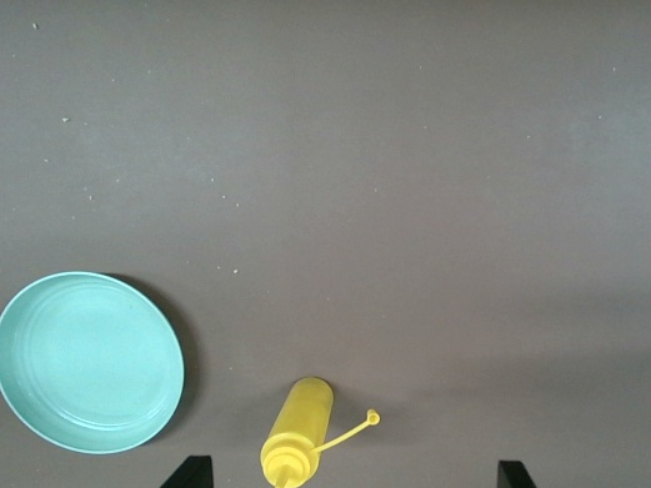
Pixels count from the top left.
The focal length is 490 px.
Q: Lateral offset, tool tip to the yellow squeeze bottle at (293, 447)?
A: Left by 6.5cm.
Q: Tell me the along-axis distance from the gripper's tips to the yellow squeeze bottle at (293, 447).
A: ~20.8cm.
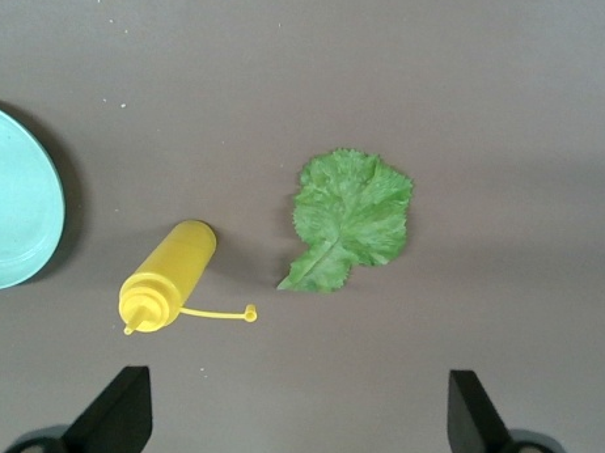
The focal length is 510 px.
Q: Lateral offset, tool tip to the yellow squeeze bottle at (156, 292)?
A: Left by 12.2cm.
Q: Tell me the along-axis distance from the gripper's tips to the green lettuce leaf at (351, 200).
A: ~33.5cm.
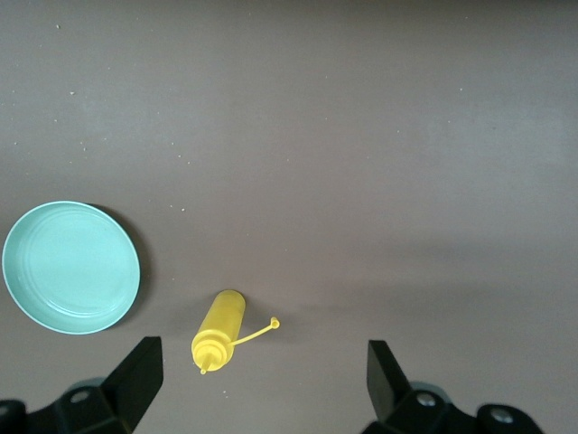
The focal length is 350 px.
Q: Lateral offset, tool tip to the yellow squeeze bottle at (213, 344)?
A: Left by 7.2cm.
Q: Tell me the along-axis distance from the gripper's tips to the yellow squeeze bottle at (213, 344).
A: ~20.5cm.
